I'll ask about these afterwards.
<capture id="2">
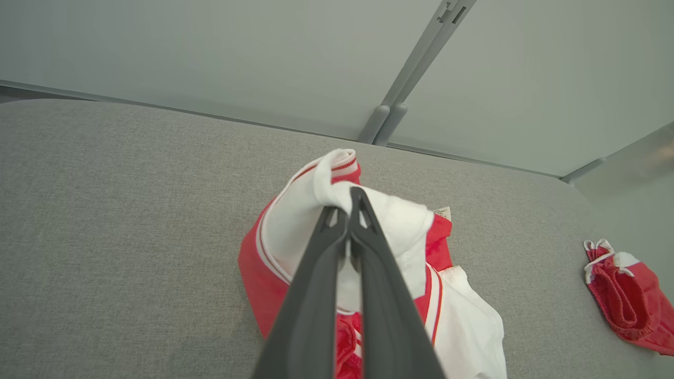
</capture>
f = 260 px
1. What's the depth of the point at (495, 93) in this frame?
64.0 cm.
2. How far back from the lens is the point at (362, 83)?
58.5 cm.
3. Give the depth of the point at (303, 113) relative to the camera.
64.8 cm.
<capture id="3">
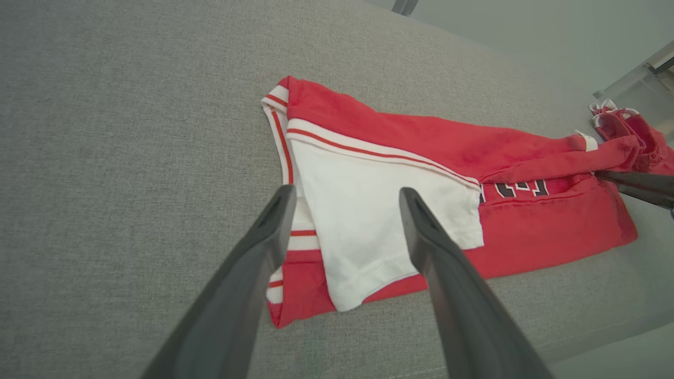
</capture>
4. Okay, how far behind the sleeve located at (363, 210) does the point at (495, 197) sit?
6.5 cm.
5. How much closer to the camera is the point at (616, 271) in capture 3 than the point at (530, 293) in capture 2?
6.3 cm.
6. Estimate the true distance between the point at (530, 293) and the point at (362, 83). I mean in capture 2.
49.1 cm.
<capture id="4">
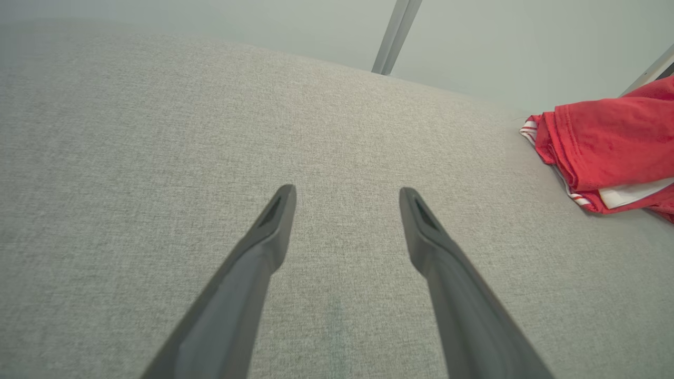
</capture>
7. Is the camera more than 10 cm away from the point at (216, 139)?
Yes.
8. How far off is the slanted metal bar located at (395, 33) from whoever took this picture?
64.6 cm.
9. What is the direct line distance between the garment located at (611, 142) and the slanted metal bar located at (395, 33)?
50.9 cm.
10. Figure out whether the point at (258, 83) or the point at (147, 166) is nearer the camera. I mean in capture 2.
The point at (147, 166).
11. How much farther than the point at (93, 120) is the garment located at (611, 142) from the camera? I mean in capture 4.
10.9 cm.
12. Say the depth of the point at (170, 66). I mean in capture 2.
51.6 cm.
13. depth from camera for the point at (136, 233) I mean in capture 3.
15.1 cm.
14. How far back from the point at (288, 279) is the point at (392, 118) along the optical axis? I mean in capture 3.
8.6 cm.
